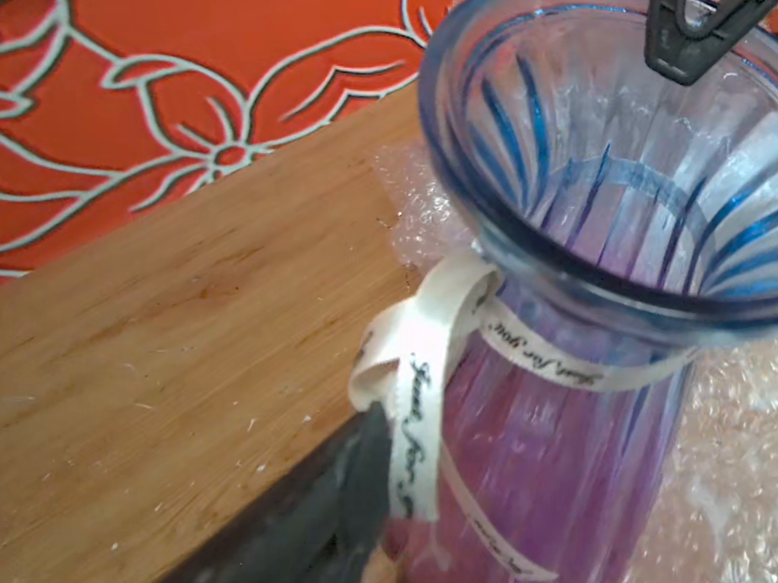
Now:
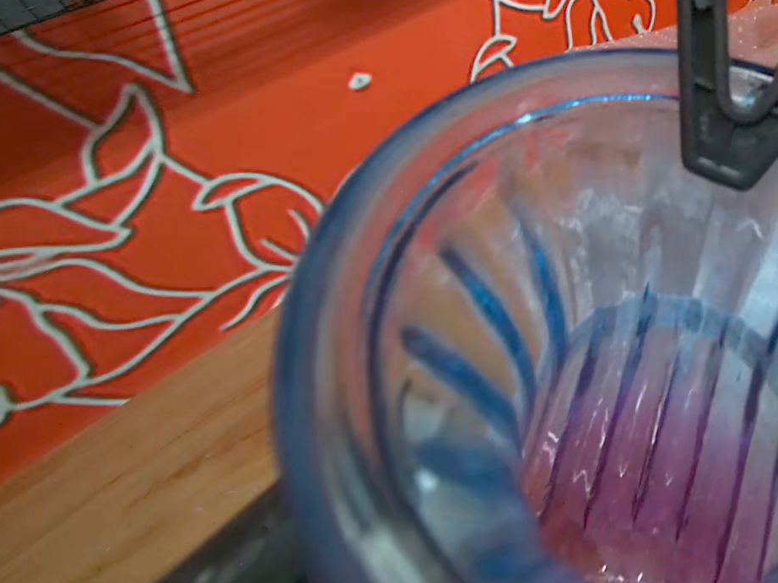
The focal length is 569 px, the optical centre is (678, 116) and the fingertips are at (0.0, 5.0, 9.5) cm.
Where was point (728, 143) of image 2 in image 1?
[680, 50]
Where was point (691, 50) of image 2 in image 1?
out of view
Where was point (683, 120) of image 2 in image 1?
[649, 30]
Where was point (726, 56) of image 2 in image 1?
out of view
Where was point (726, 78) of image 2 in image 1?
[684, 4]
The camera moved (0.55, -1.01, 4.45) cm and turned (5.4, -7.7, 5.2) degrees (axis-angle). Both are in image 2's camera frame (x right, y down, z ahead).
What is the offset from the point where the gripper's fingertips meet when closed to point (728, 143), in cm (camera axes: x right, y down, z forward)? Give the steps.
Same point in image 1: (680, 50)
Lens distortion: small, but non-square pixels can throw off triangulation
Estimated depth ≈ 10.5 cm
Right of the camera = (x - centre x) · depth / focal length = (728 - 678) · 10.5 / 569 = 0.9 cm
Down from the camera = (y - centre y) · depth / focal length = (143 - 116) · 10.5 / 569 = 0.5 cm
Offset = (right, down, depth) - fingertips = (0.9, 0.5, 10.5) - (0.0, 5.0, 9.5) = (0.9, -4.5, 1.0) cm
Is that point where the fingertips would close? no
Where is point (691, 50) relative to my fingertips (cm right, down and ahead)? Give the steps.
Same point in image 1: out of view, so can't triangulate
Estimated depth ≈ 10.2 cm
Right of the camera = (x - centre x) · depth / focal length = (691 - 678) · 10.2 / 569 = 0.2 cm
Down from the camera = (y - centre y) · depth / focal length = (50 - 116) · 10.2 / 569 = -1.2 cm
Offset = (right, down, depth) - fingertips = (0.2, -1.2, 10.2) - (0.0, 5.0, 9.5) = (0.2, -6.2, 0.7) cm
Is that point where the fingertips would close? no
